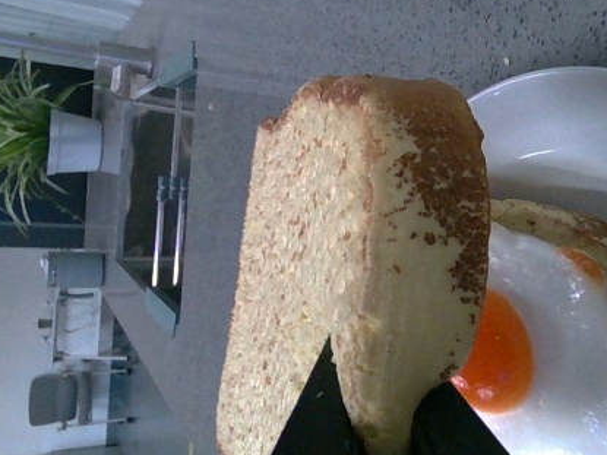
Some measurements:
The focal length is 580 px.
The range from the camera to the surface at 404,332 is 0.08 meters.
Seen from the camera, the surface at 212,209 lies at a depth of 0.65 meters.
The range from the camera to the surface at 173,19 is 0.86 meters.
Of the surface at 461,278 and the surface at 250,300, the one in front from the camera's view is the surface at 461,278.
Measured from the camera, the farther of the surface at 334,451 and the surface at 465,50 is the surface at 465,50.
